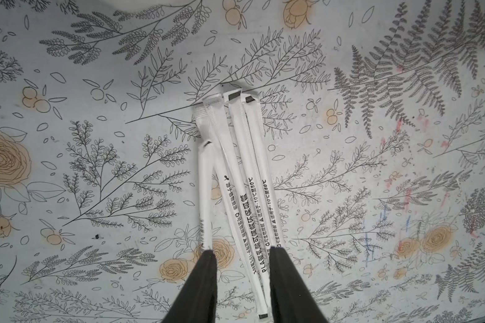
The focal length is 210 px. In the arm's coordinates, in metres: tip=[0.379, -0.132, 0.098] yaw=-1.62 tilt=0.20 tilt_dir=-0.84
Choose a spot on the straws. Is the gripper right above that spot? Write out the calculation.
Straws: at (245, 161)
Where the gripper would land: (226, 169)
Gap right in the picture ≈ 0.016 m
Gap up in the picture ≈ 0.006 m
Picture right, in the arm's axes = (cos(yaw), sin(yaw)) = (cos(-1.62), sin(-1.62)) = (-0.049, -0.999)
Picture up, in the arm's axes = (-sin(yaw), cos(yaw)) = (0.999, -0.049)
Move = gap right × picture right + gap up × picture up = 0.016 × (-0.049, -0.999) + 0.006 × (0.999, -0.049) = (0.005, -0.016) m
Target = tip + move = (0.379, -0.132) + (0.005, -0.016) = (0.384, -0.148) m
Distance to move = √(0.005² + (-0.016)²) = 0.017 m
Lined up (within 0.02 m)? 0.017 < 0.02, so yes
